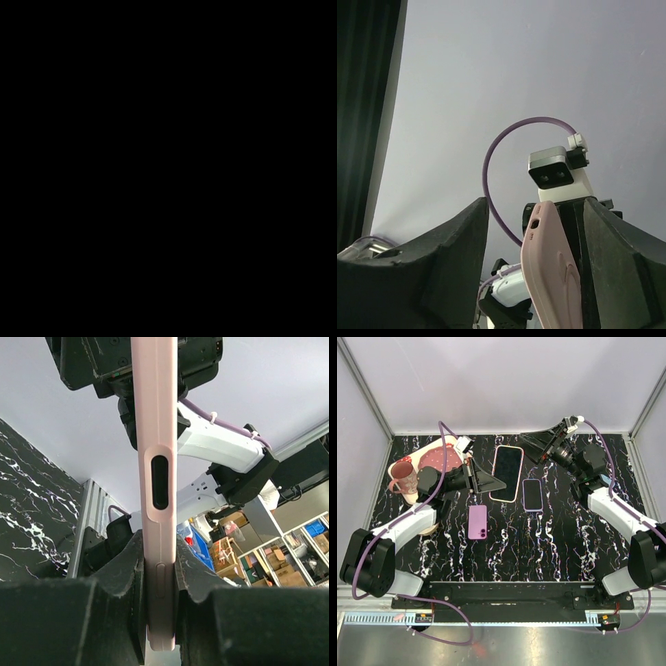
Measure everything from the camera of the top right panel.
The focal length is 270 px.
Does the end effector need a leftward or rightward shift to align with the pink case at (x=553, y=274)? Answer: right
